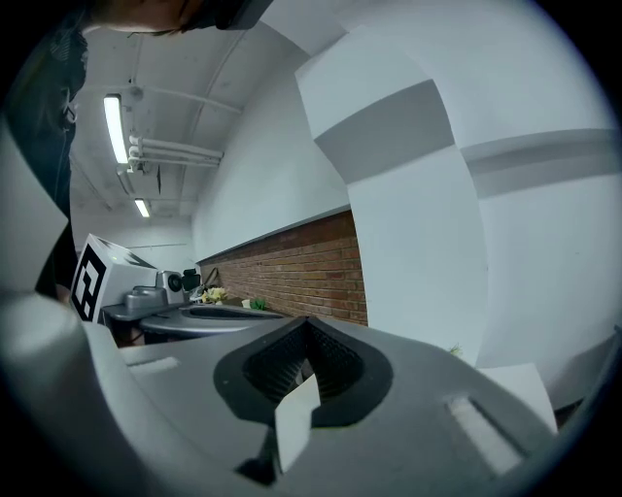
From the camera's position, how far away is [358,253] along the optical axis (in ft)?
2.413

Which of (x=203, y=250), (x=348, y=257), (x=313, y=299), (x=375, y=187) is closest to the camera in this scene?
(x=375, y=187)

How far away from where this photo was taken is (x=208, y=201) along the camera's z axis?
2.219 m

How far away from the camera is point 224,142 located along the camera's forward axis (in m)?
1.688

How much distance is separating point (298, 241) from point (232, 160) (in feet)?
4.401

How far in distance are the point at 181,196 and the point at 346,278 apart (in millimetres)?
4357

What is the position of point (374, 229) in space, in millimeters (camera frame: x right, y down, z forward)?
(223, -58, 492)

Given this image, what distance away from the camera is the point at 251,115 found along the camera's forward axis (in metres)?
1.176

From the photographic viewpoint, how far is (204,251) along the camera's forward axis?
262.4 cm

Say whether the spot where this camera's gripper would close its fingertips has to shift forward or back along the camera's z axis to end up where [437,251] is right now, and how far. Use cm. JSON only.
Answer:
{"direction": "forward", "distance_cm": 25.4}

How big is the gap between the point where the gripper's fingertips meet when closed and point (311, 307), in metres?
0.952

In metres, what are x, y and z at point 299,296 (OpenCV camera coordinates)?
(-0.084, 0.374, 1.050)

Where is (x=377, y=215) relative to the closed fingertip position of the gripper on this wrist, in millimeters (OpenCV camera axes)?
(238, -161, 374)

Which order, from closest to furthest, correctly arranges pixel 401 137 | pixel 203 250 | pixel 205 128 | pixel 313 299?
pixel 401 137
pixel 313 299
pixel 205 128
pixel 203 250

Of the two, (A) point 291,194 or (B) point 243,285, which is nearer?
(A) point 291,194

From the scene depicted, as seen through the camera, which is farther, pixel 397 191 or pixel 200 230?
pixel 200 230

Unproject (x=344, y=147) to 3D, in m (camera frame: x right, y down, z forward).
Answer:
(0.110, -0.328, 0.428)

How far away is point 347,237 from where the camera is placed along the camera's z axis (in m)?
0.768

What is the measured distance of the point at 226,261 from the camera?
81.98 inches

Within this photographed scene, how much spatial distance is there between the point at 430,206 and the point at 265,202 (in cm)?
96.3

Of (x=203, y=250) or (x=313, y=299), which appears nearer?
(x=313, y=299)

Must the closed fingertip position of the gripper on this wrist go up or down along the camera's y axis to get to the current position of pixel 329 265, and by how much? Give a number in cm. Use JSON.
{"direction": "down", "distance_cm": 6.3}

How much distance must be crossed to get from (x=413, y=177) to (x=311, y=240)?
2.175 feet

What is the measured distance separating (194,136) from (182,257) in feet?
13.200

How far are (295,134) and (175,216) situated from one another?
5.261 metres

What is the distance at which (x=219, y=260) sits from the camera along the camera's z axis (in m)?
2.384

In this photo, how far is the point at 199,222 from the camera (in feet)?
9.325
